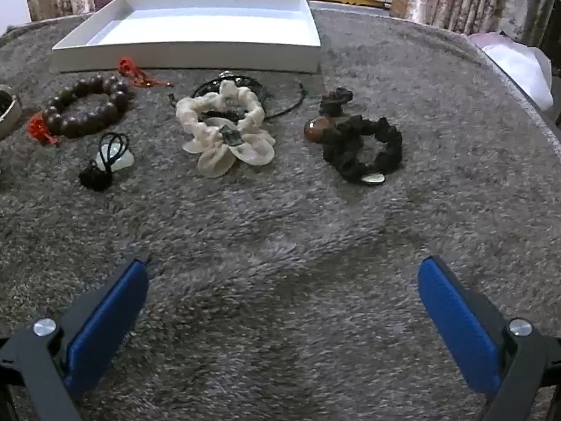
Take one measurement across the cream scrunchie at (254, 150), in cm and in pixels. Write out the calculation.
Actual size ≈ 6.7 cm
Opposite edges: (184, 144), (264, 115)
Size in the image = √((264 - 184)² + (144 - 115)²) = 85 px
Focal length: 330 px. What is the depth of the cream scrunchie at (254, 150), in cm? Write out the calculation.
Depth = focal length · actual size / size in the image = 330 · 6.7 / 85 = 26.0 cm
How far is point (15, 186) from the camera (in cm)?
20.5
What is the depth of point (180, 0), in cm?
51.2
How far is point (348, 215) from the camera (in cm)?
21.7
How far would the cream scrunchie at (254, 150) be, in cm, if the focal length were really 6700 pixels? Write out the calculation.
Depth = focal length · actual size / size in the image = 6700 · 6.7 / 85 = 528.1 cm
